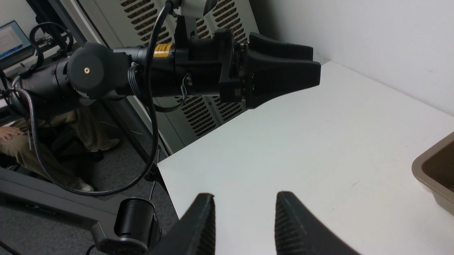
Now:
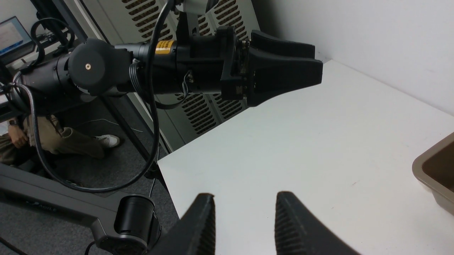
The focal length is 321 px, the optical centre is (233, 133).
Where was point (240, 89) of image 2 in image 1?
[239, 91]
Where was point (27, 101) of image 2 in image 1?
[27, 105]
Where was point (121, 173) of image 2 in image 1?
[121, 176]
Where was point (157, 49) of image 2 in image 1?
[156, 52]
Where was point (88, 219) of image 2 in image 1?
[88, 222]
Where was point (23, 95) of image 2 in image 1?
[23, 100]
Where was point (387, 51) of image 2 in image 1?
[386, 51]
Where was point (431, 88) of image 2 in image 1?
[430, 89]
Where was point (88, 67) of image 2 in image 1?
[86, 71]
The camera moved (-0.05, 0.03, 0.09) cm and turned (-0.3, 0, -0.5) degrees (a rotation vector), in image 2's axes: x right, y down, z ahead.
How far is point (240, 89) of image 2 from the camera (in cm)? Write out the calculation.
Match in image 1: (239, 91)
Lens distortion: small
Without the rotation = (239, 91) rotated by (0.3, 0, 0.5) degrees = (239, 89)
Disparity in x = 239 − 240 = -1 px, too small to triangulate
Depth by eye ≈ 29.6 cm
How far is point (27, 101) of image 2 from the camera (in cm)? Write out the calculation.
Match in image 1: (27, 105)
Lens distortion: small
Without the rotation = (27, 105) rotated by (0.3, 0, 0.5) degrees = (27, 102)
Disparity in y = 102 − 101 = 1 px, too small to triangulate
Depth by eye ≈ 34.1 cm
